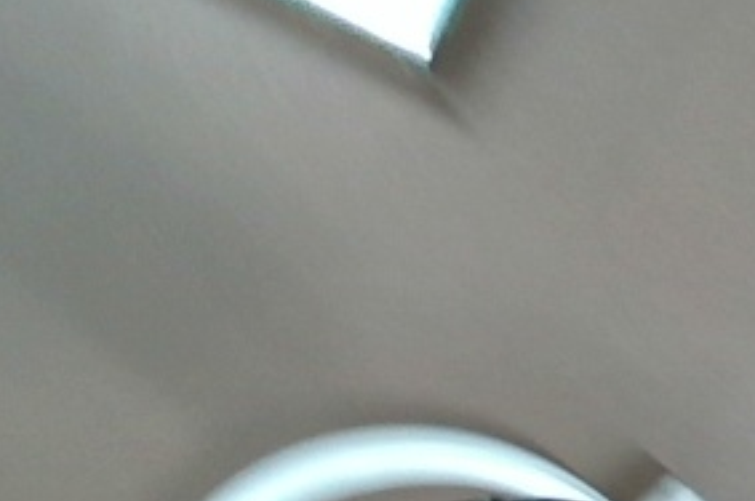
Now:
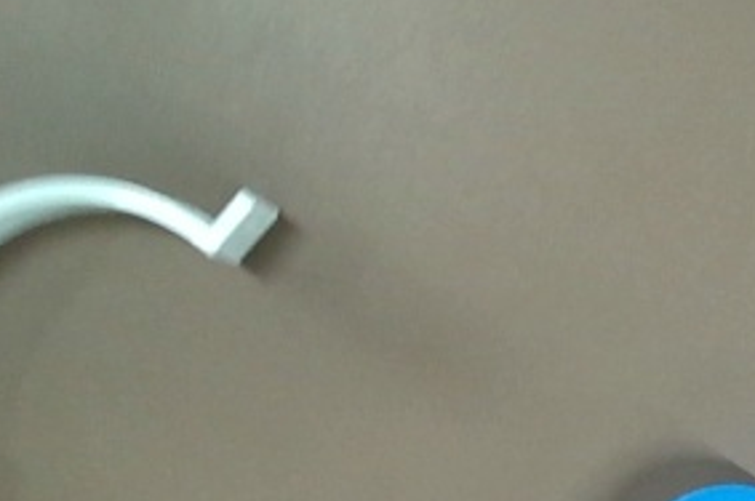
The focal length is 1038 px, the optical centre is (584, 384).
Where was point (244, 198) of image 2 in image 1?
out of view
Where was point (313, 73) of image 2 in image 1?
out of view
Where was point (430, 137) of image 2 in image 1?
out of view
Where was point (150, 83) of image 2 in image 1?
[551, 308]
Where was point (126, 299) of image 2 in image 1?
out of view
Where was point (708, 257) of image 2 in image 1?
out of view
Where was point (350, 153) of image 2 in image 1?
out of view
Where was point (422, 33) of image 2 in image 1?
out of view
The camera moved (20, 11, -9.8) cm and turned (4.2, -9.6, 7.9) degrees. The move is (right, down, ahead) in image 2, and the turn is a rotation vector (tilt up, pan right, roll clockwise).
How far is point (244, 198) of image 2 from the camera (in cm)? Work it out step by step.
Same point in image 1: out of view, so can't triangulate
Depth: about 36.1 cm
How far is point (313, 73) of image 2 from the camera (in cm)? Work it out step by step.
Same point in image 1: out of view, so can't triangulate
Depth: about 38.0 cm
